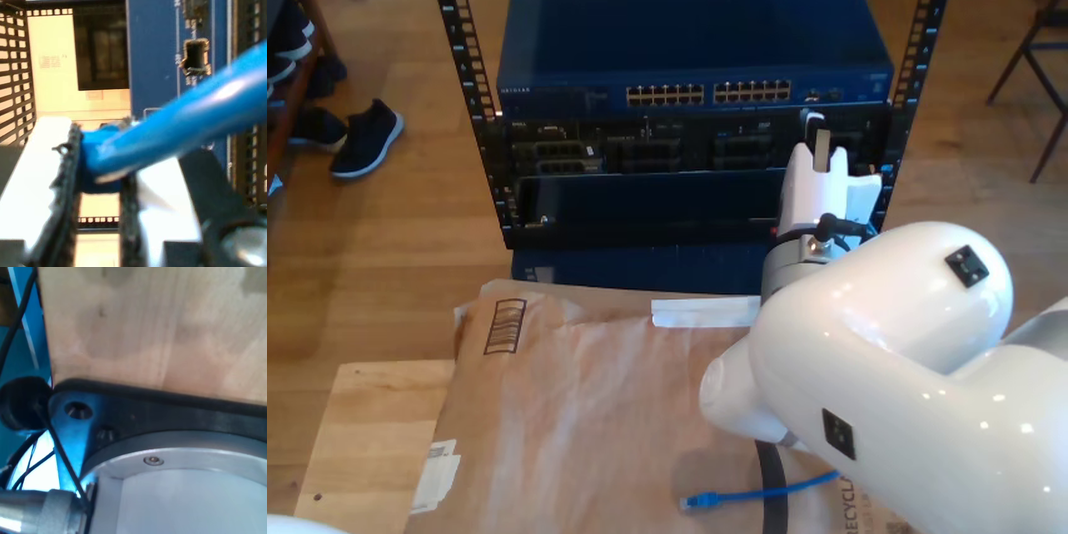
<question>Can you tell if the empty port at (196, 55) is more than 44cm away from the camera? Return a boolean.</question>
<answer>False</answer>
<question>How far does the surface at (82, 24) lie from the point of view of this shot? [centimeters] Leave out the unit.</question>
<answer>248.7</answer>
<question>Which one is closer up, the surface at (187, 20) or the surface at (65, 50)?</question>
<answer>surface at (187, 20)</answer>
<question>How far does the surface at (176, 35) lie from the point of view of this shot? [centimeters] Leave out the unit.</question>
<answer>17.7</answer>
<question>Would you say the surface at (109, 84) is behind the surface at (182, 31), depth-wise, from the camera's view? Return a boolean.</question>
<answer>True</answer>
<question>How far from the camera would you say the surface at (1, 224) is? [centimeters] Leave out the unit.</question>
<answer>6.7</answer>
